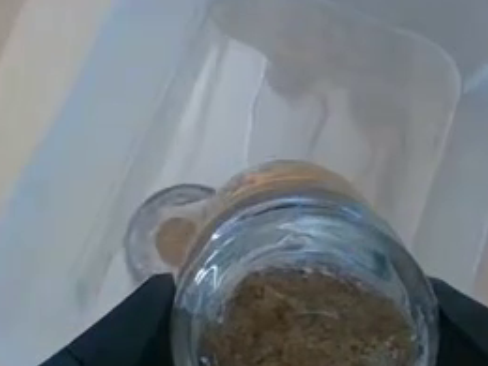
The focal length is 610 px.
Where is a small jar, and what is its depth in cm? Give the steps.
Location: (305, 305)
Edges: (173, 353), (413, 259)
Size in pixels = √((413 − 173)² + (353 − 259)²) = 258 px
Physical size ≈ 3.7 cm
Depth = focal length × physical size / size in pixels = 610 × 3.7 / 258 = 8.7 cm
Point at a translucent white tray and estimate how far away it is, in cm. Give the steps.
Location: (325, 38)
Edges: (91, 55), (487, 231)
Size in pixels = √((487 − 91)² + (231 − 55)²) = 433 px
Physical size ≈ 18.3 cm
Depth = focal length × physical size / size in pixels = 610 × 18.3 / 433 = 25.8 cm
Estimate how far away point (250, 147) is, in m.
0.255
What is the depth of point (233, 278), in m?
0.084
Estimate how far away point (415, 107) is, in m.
0.262
